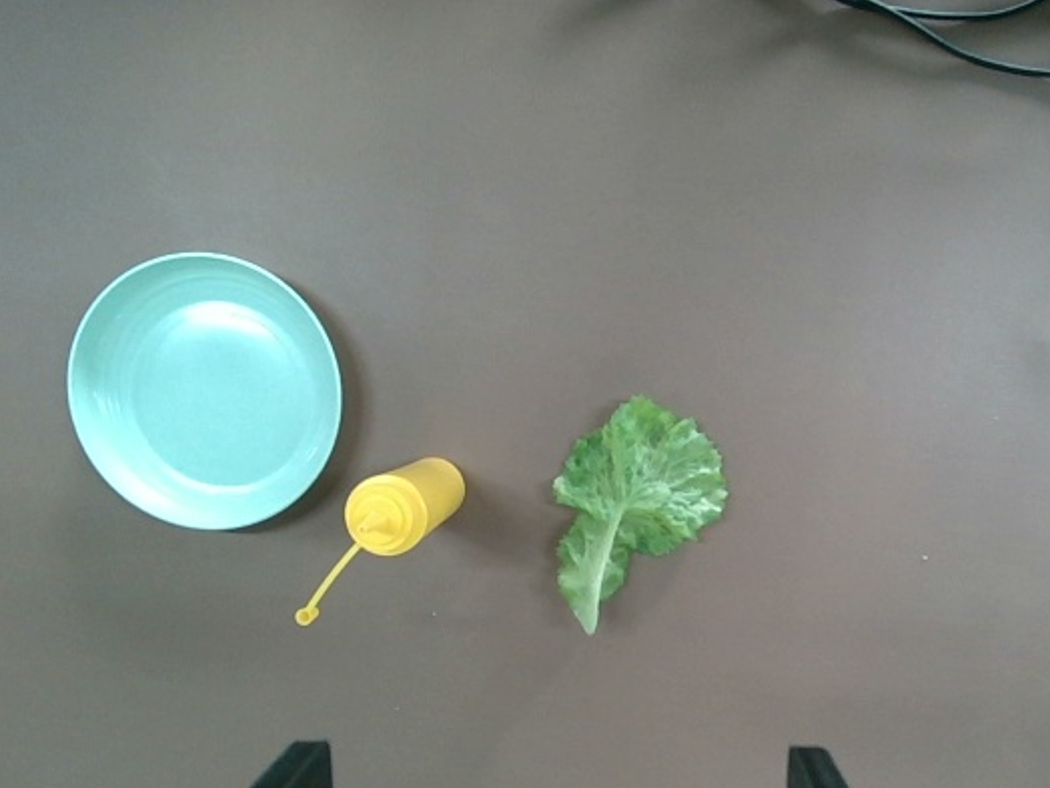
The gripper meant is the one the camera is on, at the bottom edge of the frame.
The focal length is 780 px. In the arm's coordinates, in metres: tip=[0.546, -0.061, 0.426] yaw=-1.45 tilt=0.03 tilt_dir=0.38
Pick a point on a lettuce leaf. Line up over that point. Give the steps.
Lettuce leaf: at (634, 500)
Where the gripper would land: (602, 514)
Error right in the image ≈ 0.023 m
Error up in the image ≈ 0.010 m
Image right, in the arm's axes = (cos(yaw), sin(yaw)) = (cos(-1.45), sin(-1.45)) = (0.121, -0.993)
Image up, in the arm's axes = (-sin(yaw), cos(yaw)) = (0.993, 0.121)
Move = error right × image right + error up × image up = 0.023 × (0.121, -0.993) + 0.010 × (0.993, 0.121) = (0.013, -0.022) m
Goal = tip + move = (0.546, -0.061) + (0.013, -0.022) = (0.559, -0.083) m
Length of the move = √(0.013² + (-0.022)²) = 0.026 m
Lined up already (within 0.02 m)? 0.026 ≥ 0.02, so no
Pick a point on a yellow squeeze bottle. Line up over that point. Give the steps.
Yellow squeeze bottle: at (403, 504)
Where the gripper would land: (602, 514)
Error right in the image ≈ -0.111 m
Error up in the image ≈ 0.024 m
Image right, in the arm's axes = (cos(yaw), sin(yaw)) = (cos(-1.45), sin(-1.45)) = (0.121, -0.993)
Image up, in the arm's axes = (-sin(yaw), cos(yaw)) = (0.993, 0.121)
Move = error right × image right + error up × image up = -0.111 × (0.121, -0.993) + 0.024 × (0.993, 0.121) = (0.010, 0.113) m
Goal = tip + move = (0.546, -0.061) + (0.010, 0.113) = (0.556, 0.052) m
Length of the move = √(0.010² + 0.113²) = 0.113 m
Lined up already (within 0.02 m)? 0.113 ≥ 0.02, so no
